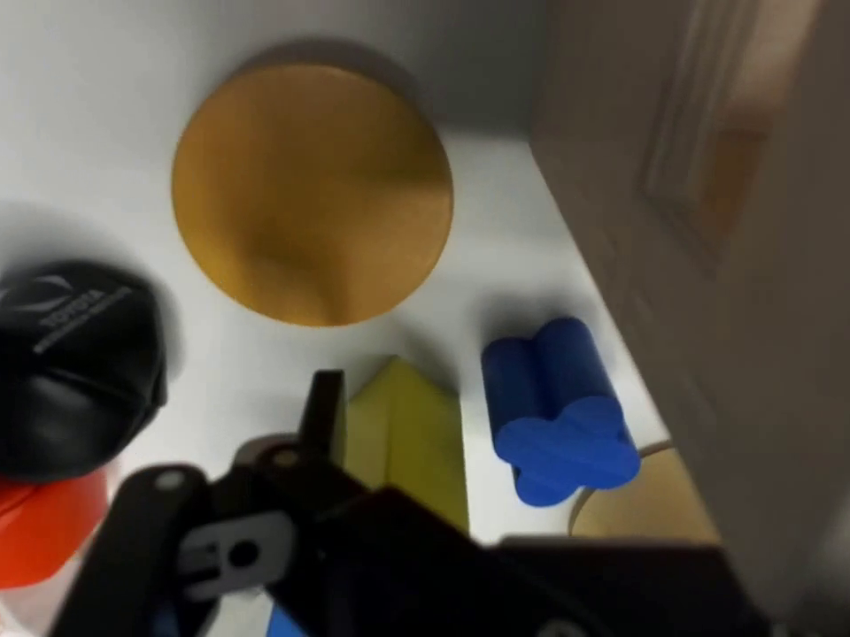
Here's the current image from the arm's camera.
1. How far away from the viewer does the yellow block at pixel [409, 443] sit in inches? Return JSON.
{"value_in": 7.0}
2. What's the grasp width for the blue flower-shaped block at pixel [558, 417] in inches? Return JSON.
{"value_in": 1.4}
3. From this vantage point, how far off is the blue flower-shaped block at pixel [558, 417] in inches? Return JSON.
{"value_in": 6.8}
